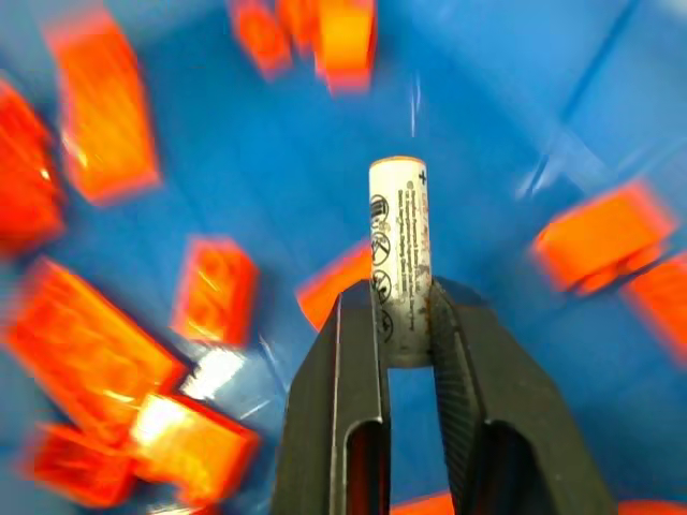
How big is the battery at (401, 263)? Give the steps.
True size ≈ 5.0 cm
Edges: (398, 156), (404, 367)
Apparent size = √((404 - 398)² + (367 - 156)²) = 211 px
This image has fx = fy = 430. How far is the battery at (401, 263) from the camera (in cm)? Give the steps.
Depth = focal length × true size / apparent size = 430 × 5.0 / 211 = 10.2 cm
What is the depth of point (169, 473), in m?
0.131
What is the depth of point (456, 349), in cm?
7.1
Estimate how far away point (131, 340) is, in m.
0.150
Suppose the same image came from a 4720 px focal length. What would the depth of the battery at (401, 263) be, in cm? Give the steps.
Depth = focal length × true size / apparent size = 4720 × 5.0 / 211 = 111.8 cm
